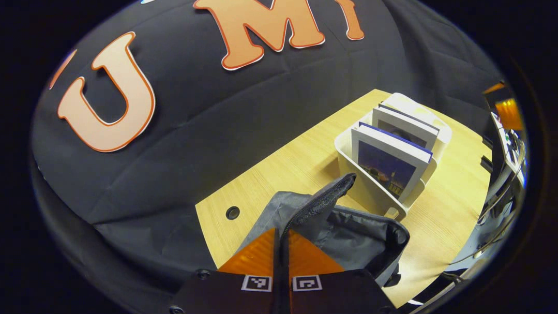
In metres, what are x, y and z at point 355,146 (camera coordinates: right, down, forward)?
(0.168, -0.027, 0.338)

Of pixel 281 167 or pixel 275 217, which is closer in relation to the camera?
pixel 275 217

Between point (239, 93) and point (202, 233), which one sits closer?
point (239, 93)

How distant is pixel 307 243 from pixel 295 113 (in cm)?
56.3

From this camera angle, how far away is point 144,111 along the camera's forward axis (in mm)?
293

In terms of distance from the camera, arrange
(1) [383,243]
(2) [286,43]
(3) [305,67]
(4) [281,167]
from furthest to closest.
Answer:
(4) [281,167], (3) [305,67], (2) [286,43], (1) [383,243]

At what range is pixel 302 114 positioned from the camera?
0.631m

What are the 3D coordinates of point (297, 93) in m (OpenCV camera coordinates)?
(0.067, -0.257, 0.552)

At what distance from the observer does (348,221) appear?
0.335 m

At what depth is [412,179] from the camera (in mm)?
239

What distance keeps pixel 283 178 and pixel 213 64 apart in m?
0.467

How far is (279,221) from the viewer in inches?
16.71

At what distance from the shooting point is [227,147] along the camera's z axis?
20.99 inches

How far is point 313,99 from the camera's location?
2.012ft

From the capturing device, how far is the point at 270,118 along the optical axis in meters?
0.557

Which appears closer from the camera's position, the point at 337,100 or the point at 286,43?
the point at 286,43

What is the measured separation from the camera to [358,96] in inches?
30.92

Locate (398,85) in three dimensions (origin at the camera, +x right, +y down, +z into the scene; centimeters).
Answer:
(77.8, -53.7, 77.0)

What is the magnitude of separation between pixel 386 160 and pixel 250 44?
45.4 cm

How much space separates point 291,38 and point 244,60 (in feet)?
0.604

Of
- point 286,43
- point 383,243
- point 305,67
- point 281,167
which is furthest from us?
point 281,167

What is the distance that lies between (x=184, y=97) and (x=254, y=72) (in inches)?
8.21

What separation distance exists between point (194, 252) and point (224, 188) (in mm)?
377
